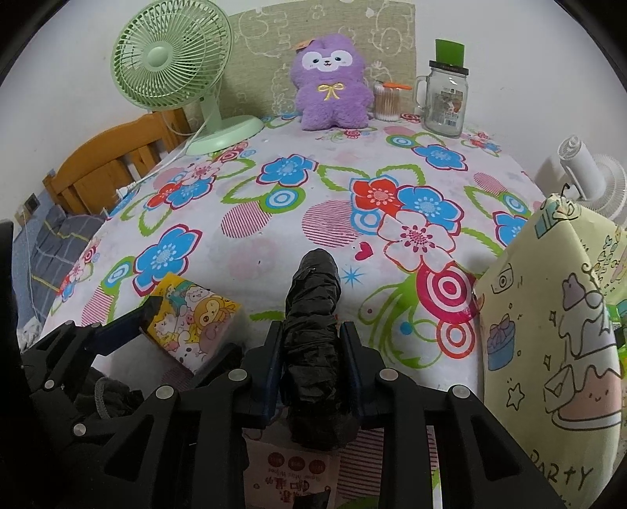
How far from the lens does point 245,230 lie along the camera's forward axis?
0.220 m

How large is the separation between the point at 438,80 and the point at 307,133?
0.845ft

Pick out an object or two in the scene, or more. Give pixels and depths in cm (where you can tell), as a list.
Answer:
- pink packet [290,470]: 9.1 cm
- yellow party bag [556,333]

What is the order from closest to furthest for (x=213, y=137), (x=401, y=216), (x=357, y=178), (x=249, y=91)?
(x=401, y=216) → (x=357, y=178) → (x=213, y=137) → (x=249, y=91)

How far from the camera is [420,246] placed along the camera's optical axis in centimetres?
18.5

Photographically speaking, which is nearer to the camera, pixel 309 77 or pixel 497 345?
pixel 497 345

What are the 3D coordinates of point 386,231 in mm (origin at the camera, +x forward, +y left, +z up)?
(200, -64, 32)

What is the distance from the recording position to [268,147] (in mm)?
346

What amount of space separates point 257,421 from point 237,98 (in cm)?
61.2

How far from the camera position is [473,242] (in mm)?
182

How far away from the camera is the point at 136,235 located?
24.8cm

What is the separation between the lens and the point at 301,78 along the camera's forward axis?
33.5cm

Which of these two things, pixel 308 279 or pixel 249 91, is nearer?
pixel 308 279

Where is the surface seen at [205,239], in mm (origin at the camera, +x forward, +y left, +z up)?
(221, 105, 29)

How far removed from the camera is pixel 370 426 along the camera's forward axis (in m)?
0.064

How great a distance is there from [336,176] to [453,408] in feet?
0.843

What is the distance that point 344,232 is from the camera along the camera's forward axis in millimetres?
204

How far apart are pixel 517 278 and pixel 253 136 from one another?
17.73 inches
